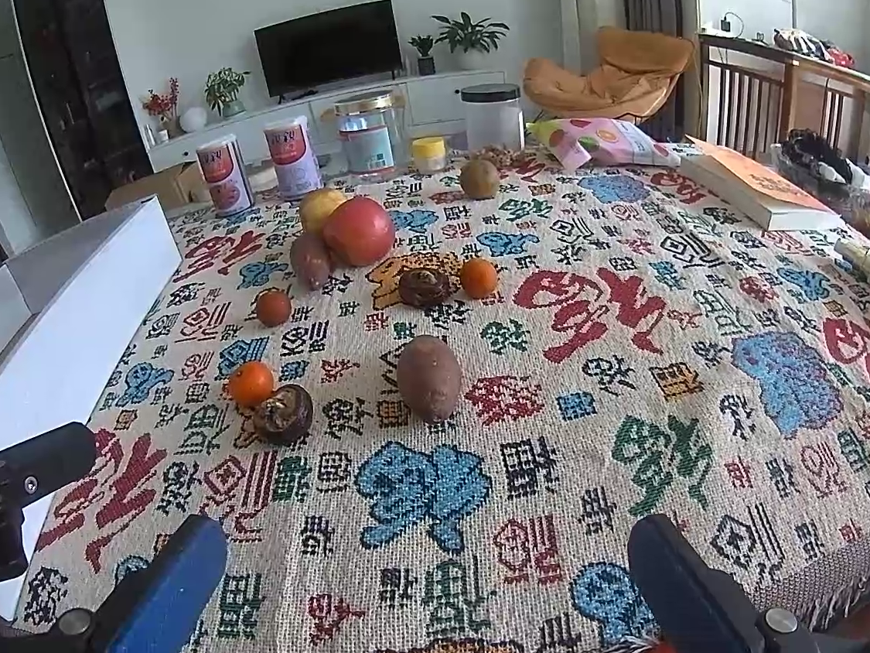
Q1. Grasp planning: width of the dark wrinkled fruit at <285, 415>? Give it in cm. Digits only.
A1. 4.0

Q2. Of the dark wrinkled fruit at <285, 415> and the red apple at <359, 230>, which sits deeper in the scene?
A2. red apple

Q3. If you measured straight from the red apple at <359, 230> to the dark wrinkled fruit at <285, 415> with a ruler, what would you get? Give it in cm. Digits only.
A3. 20.8

